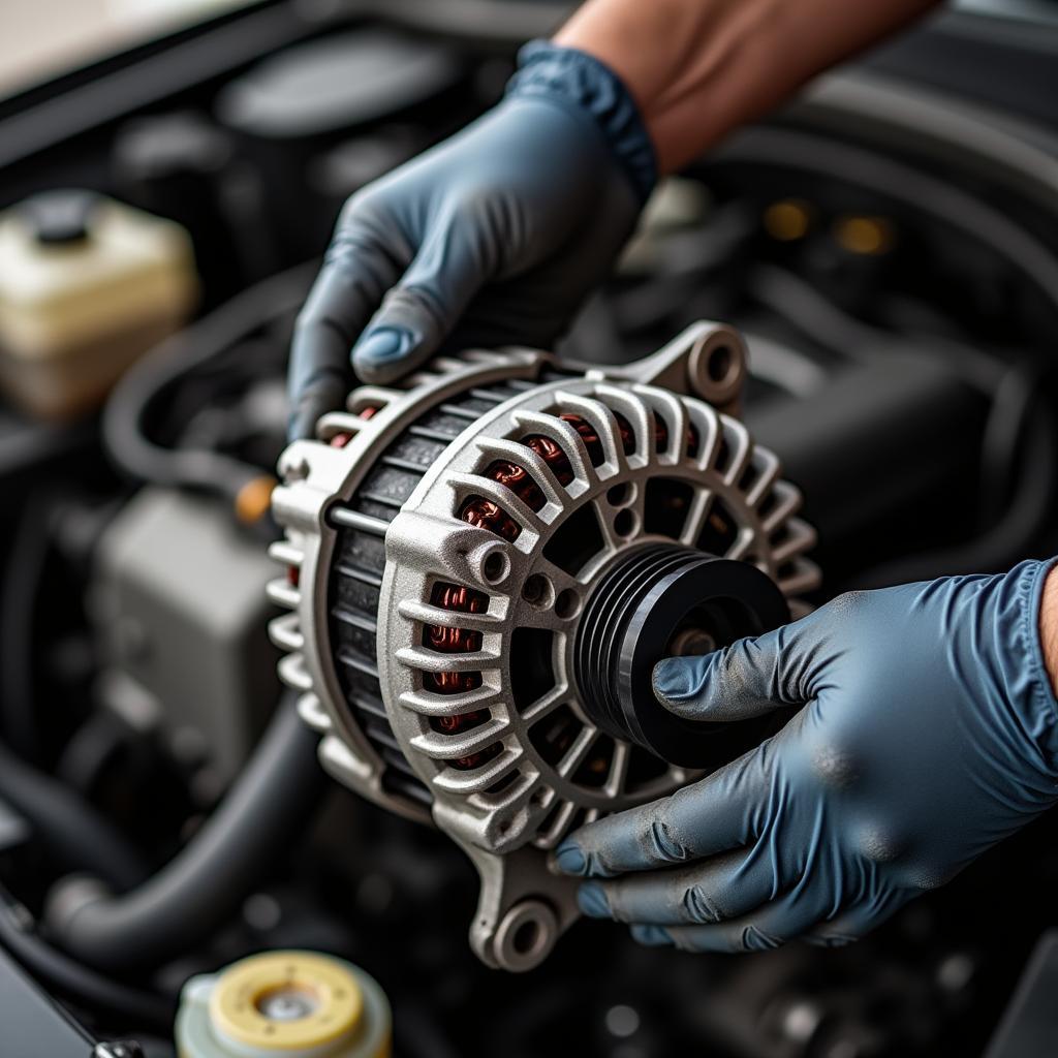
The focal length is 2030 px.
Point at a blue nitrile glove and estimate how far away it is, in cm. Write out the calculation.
Position in the image: (477, 235)
Edges: (290, 394), (632, 101)
Span in pixels = √((632 − 290)² + (394 − 101)²) = 450 px
Real span ≈ 15.5 cm
Distance from the camera = focal length × real span / span in pixels = 2030 × 15.5 / 450 = 69.9 cm
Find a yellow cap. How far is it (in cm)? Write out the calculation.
Position in the image: (285, 1001)
Edges: (210, 1003), (363, 999)
Span in pixels = √((363 − 210)² + (1003 − 999)²) = 153 px
Real span ≈ 4.8 cm
Distance from the camera = focal length × real span / span in pixels = 2030 × 4.8 / 153 = 63.7 cm
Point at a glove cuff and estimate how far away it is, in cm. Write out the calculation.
Position in the image: (589, 99)
Edges: (526, 44), (655, 165)
Span in pixels = √((655 − 526)² + (165 − 44)²) = 177 px
Real span ≈ 6.3 cm
Distance from the camera = focal length × real span / span in pixels = 2030 × 6.3 / 177 = 72.3 cm
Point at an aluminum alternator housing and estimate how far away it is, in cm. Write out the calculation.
Position in the image: (508, 587)
Edges: (407, 814), (704, 322)
Span in pixels = √((704 − 407)² + (814 − 322)²) = 575 px
Real span ≈ 16.8 cm
Distance from the camera = focal length × real span / span in pixels = 2030 × 16.8 / 575 = 59.3 cm
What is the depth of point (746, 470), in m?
0.618
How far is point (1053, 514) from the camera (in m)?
0.826
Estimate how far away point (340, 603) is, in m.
0.602
